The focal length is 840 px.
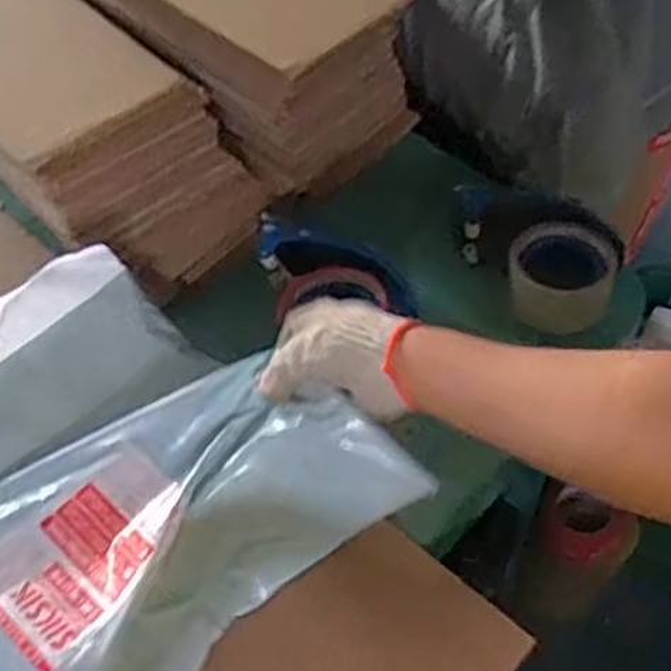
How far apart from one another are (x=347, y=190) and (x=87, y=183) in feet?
0.74

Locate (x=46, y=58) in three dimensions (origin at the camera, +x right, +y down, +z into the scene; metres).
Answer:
(-0.225, -0.218, 0.751)

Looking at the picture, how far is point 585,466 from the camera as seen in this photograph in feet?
1.36

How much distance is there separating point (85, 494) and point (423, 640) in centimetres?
23.7

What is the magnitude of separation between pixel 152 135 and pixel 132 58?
3.56 inches

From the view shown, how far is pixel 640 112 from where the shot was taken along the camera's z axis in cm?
87.4

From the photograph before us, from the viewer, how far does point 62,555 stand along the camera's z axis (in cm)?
52.6

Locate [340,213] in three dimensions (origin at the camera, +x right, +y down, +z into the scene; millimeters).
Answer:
(10, -108, 786)

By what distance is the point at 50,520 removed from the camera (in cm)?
53.7

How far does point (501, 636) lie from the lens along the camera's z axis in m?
0.53

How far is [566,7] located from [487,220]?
212 mm

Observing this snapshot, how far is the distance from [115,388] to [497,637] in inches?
12.49

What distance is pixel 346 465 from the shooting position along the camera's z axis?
0.53m

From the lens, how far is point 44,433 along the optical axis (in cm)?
60.5

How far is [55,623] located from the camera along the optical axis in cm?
49.6

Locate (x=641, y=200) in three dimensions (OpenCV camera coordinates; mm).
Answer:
(380, -164, 1003)

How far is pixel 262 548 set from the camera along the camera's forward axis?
1.830 feet
